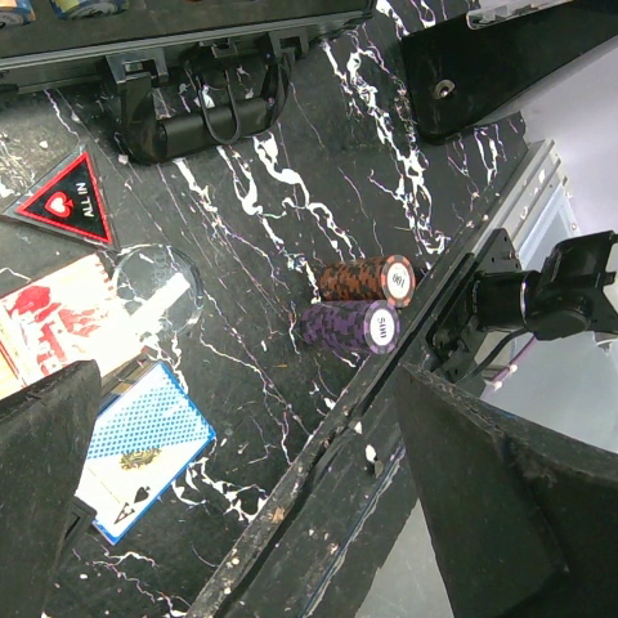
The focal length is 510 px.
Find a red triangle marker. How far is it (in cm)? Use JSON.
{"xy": [70, 206], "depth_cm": 29.4}
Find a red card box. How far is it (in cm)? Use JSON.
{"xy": [31, 328], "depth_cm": 26.7}
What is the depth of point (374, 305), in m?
0.364
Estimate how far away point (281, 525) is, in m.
0.401
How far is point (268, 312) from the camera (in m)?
0.389
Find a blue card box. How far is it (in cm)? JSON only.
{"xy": [137, 444], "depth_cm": 30.1}
